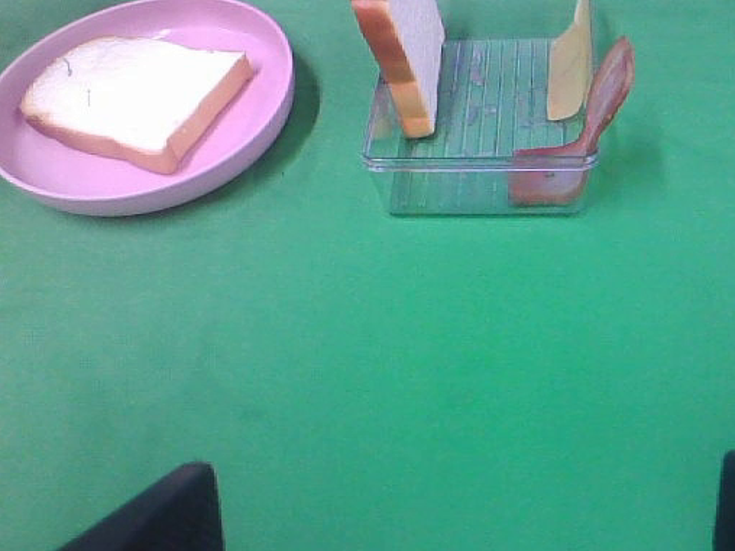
Query: Does the bread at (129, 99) span less than 8 cm in width? True or false?
Result: False
Query: answer left or right: which way must the bread move to be horizontally centred in the image?
Result: Right
Query: Horizontally speaking, does the plate at (71, 180) need to move left or right to be in the middle of the image?
Result: Right
